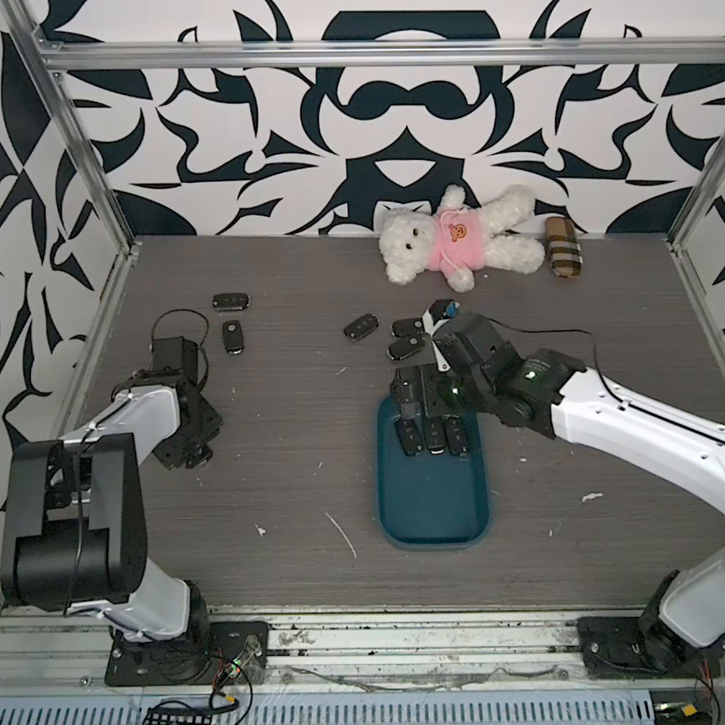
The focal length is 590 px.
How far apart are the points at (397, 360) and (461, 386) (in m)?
0.336
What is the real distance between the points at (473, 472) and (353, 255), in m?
0.523
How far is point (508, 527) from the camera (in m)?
0.858
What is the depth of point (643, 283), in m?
1.175
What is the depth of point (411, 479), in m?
0.902
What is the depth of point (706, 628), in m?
0.607
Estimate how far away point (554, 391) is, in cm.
57.0
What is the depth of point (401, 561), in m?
0.831
